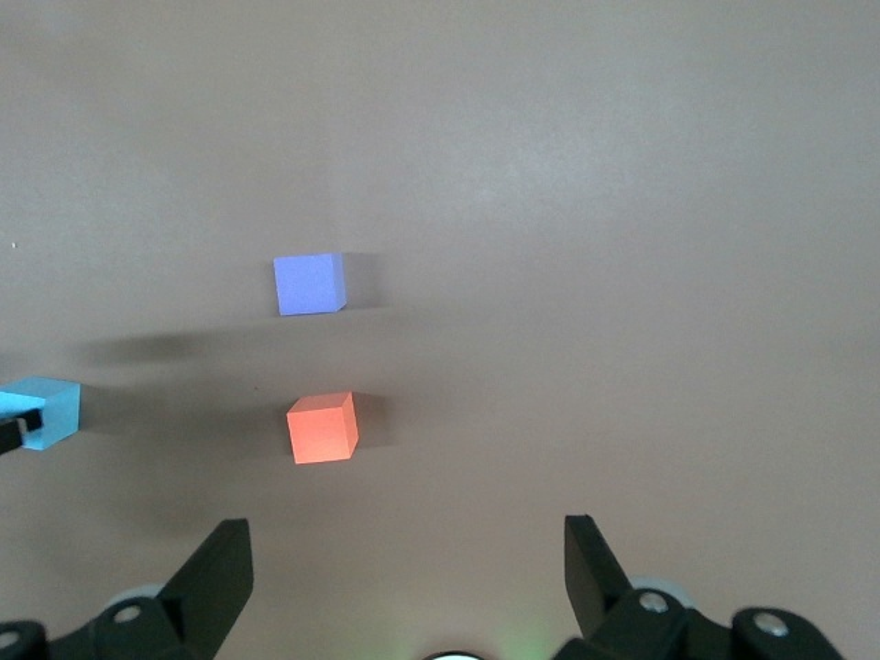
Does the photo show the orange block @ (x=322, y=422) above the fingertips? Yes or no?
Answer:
Yes.
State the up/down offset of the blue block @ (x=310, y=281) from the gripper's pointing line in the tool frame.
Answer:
Up 0.067 metres.
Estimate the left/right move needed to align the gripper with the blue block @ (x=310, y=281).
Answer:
Left 0.123 metres.
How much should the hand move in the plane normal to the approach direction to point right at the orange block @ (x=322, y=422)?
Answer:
Left 0.117 metres, then down 0.087 metres.
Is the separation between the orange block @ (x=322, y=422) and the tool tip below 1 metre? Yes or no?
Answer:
Yes.
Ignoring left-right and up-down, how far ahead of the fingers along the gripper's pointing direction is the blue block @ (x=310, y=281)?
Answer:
0.395 metres.
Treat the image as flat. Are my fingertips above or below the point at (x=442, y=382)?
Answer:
Below.
